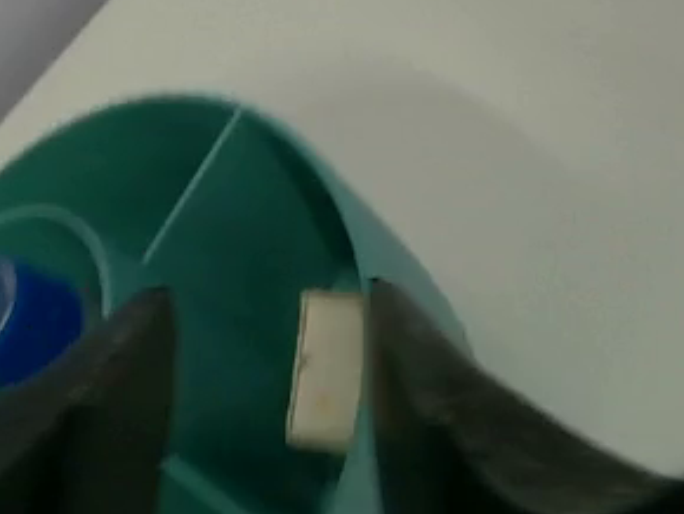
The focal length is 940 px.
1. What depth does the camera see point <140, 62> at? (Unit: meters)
0.382 meters
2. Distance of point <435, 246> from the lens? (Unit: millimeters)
283 millimeters
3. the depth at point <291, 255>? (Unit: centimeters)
21.4 centimeters
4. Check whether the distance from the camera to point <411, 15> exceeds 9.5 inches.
Yes
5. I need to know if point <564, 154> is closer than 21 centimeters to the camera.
No
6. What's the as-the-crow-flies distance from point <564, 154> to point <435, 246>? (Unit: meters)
0.047 meters
